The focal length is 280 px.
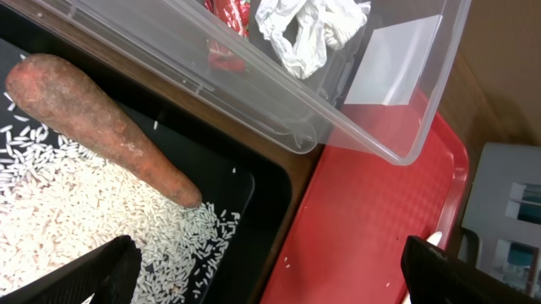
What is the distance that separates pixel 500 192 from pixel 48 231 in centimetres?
59.0

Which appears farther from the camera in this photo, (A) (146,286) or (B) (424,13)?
(B) (424,13)

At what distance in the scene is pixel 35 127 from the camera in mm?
154

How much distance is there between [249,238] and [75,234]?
117mm

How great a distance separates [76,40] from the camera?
0.526 feet

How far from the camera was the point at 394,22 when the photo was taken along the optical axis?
0.800 ft

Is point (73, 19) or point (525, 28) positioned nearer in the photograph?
point (73, 19)

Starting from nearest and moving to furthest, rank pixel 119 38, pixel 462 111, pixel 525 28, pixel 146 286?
pixel 119 38, pixel 146 286, pixel 525 28, pixel 462 111

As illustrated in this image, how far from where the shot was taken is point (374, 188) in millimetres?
327

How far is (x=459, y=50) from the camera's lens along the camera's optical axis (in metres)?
0.412

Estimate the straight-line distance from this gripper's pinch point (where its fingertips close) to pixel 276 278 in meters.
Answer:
0.184

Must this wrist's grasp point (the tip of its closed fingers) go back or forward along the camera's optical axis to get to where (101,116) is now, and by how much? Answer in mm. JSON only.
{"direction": "forward", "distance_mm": 52}

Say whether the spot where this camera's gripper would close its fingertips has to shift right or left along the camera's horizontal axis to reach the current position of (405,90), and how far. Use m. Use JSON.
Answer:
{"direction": "right", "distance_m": 0.104}

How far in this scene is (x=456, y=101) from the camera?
0.424m

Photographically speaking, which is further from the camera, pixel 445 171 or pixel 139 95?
pixel 445 171

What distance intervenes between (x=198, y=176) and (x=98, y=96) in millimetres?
87

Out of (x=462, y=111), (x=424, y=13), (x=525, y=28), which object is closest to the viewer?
(x=424, y=13)

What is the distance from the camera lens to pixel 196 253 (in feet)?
0.700

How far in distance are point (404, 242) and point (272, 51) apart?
31.2 centimetres

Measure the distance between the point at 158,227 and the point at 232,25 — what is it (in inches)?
5.97

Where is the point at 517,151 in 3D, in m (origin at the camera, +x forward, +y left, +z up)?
(0.456, -0.415, 0.002)

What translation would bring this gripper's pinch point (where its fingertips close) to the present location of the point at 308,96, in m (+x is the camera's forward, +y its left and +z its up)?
(0.039, -0.019, 0.061)

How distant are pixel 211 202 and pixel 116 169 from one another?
2.86 inches

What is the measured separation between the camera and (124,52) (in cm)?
17.3

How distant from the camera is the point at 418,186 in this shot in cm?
38.0

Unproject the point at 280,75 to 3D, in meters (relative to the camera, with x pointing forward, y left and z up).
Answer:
(0.124, -0.004, 0.035)

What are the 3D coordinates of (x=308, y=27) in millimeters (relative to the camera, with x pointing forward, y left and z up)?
(230, -32, 106)
